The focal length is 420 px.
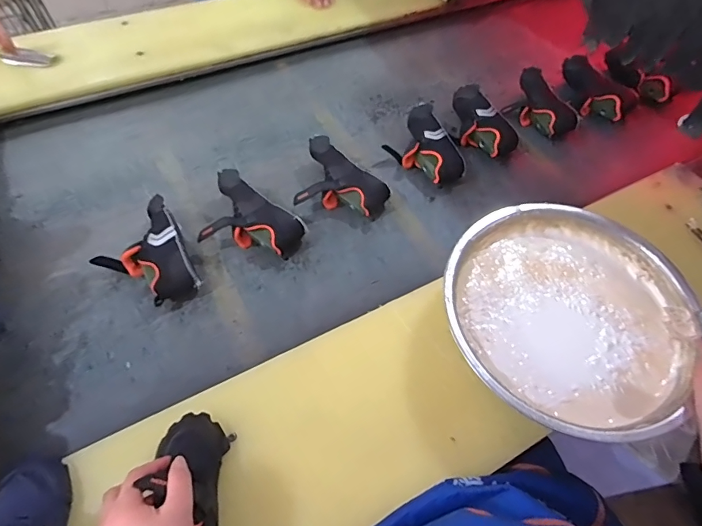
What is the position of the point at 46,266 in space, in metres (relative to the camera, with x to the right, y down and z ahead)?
(-0.504, 0.005, 0.742)

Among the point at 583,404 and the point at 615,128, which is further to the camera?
the point at 615,128

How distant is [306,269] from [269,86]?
1.825 feet

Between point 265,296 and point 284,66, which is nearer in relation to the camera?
point 265,296

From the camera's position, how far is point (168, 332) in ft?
2.220

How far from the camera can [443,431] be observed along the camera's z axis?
1.772ft

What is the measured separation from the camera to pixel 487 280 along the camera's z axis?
60.4cm

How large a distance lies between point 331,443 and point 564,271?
16.15 inches

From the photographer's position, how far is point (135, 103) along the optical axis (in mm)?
1014

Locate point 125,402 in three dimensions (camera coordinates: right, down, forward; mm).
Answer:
(-316, 197, 621)

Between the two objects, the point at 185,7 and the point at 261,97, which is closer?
the point at 261,97

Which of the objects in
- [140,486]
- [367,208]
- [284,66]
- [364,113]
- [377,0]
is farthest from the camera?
[377,0]

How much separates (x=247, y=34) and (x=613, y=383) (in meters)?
1.152

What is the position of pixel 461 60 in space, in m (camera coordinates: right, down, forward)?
(0.317, -0.578, 1.183)

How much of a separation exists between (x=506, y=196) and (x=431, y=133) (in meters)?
0.206

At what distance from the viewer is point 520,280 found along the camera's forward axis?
60.3 centimetres

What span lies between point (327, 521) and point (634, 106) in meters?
1.091

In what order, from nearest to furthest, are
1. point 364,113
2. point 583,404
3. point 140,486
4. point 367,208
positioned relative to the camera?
point 140,486
point 583,404
point 367,208
point 364,113

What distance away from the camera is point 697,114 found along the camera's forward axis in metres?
0.735

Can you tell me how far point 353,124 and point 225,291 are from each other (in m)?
0.489

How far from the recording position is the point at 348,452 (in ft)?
1.718

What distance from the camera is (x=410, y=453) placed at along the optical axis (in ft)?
1.724

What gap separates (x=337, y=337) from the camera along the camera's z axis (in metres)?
0.592
